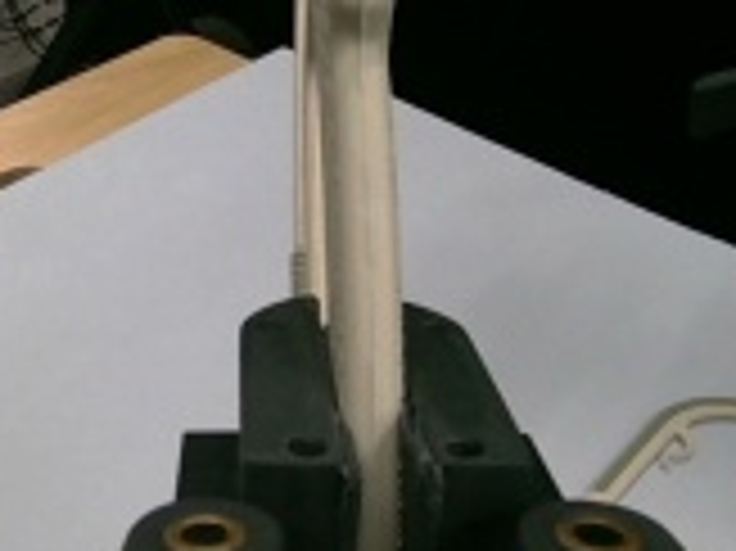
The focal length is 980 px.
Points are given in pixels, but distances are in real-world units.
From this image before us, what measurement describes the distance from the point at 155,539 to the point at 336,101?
1.70 inches

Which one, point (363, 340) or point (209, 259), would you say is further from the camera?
point (209, 259)

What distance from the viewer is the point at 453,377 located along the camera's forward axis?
0.094 meters

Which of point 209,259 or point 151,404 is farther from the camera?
point 209,259

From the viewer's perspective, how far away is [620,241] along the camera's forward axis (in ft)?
2.109

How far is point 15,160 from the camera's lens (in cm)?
62.5

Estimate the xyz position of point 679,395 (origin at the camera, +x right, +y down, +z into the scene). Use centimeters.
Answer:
(16.2, 6.4, 53.7)

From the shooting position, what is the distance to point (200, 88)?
0.743m

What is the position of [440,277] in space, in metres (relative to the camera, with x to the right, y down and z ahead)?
(0.040, 0.002, 0.579)

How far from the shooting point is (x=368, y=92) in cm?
9.0

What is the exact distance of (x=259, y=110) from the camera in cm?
69.3

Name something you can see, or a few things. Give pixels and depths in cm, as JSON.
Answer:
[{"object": "thin cream bar", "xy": [368, 350], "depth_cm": 9.0}]

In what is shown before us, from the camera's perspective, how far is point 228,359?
49.5 centimetres

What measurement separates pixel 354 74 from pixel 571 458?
0.423 metres

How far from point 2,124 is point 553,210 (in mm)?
374

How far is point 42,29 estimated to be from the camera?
1.954 metres

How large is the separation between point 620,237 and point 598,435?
0.600 ft

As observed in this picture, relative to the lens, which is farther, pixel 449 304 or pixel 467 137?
pixel 467 137
